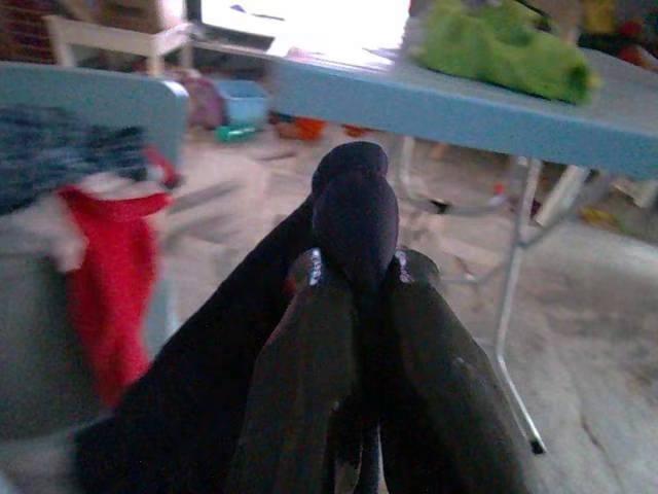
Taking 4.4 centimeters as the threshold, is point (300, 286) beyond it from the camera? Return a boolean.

true

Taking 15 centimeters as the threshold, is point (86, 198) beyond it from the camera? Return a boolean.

true

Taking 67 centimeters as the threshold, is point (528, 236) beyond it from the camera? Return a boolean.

true

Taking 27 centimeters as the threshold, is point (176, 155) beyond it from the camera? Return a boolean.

true

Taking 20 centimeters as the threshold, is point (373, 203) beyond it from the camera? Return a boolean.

false

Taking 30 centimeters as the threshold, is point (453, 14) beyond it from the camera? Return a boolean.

true

